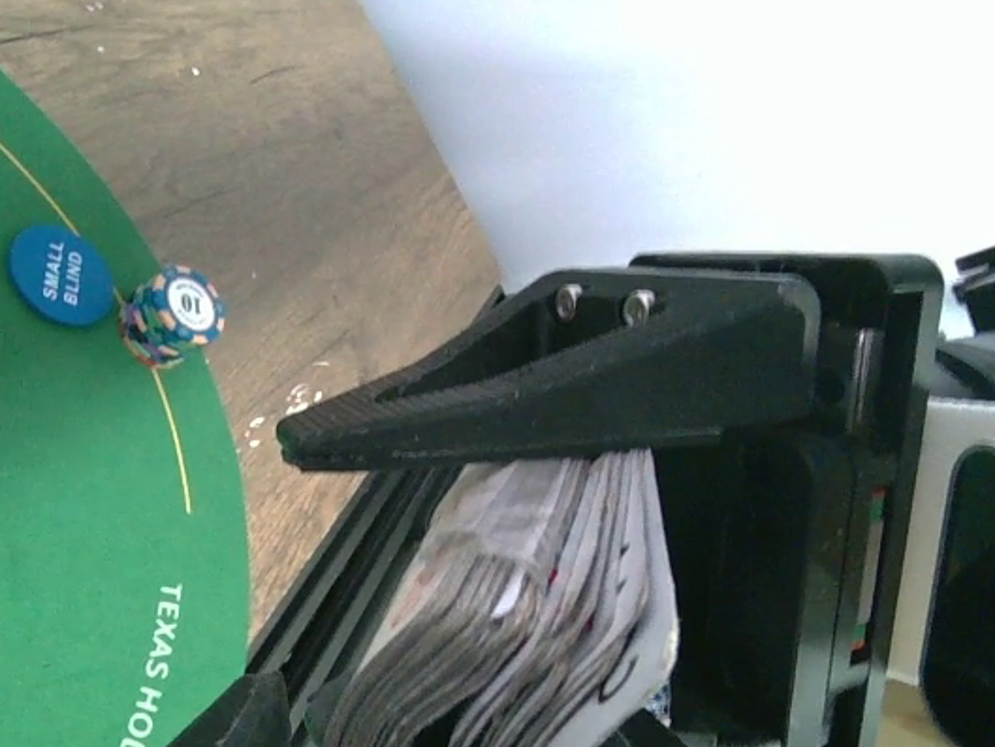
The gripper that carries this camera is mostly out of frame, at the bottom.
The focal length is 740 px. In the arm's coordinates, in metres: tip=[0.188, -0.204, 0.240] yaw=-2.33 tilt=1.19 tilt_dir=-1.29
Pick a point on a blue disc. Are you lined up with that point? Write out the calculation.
Blue disc: pixel (59, 270)
Spot straight below the gripper: (424, 715)
Gap right in the picture ≈ 0.020 m (as if seen from straight overhead; perspective puts the point's pixel left of the landing spot)
Gap up in the picture ≈ 0.216 m
Picture right, in the arm's axes = (cos(yaw), sin(yaw)) = (cos(-2.33), sin(-2.33)) = (-0.688, -0.725)
Picture up, in the arm's axes = (-sin(yaw), cos(yaw)) = (0.725, -0.688)
Move = gap right · picture right + gap up · picture up = 0.020 · (-0.688, -0.725) + 0.216 · (0.725, -0.688) = (0.143, -0.163) m
Goal = tip + move = (0.188, -0.204) + (0.143, -0.163) = (0.331, -0.367) m
Distance to move = √(0.143² + (-0.163)²) = 0.217 m
Lined up (within 0.02 m)? 0.217 ≥ 0.02, so no
